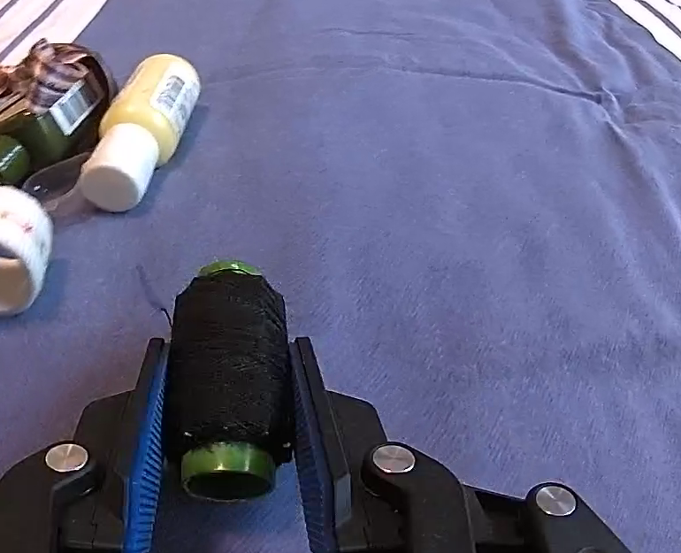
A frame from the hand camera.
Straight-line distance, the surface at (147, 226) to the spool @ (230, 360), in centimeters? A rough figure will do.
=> Roughly 9 centimeters.
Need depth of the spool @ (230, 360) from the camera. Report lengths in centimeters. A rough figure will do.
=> Roughly 11 centimeters from the viewpoint.
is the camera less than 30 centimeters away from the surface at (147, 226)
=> yes
